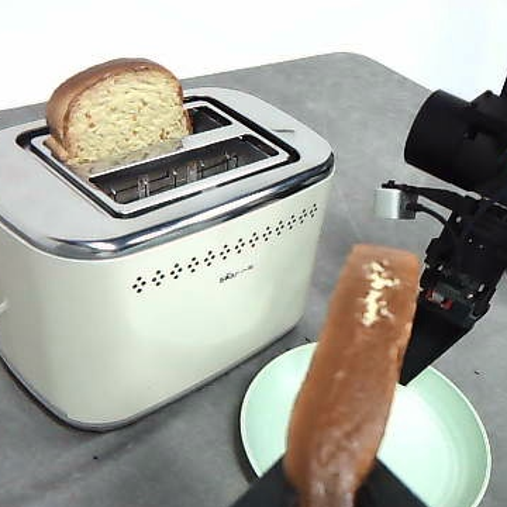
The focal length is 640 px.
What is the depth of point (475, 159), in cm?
42.5
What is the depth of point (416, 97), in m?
1.08
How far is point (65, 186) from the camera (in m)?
0.39
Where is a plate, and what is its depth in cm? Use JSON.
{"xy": [434, 447], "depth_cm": 52.3}
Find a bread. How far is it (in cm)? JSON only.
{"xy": [117, 109], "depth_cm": 43.2}
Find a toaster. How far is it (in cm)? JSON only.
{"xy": [140, 272], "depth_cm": 38.7}
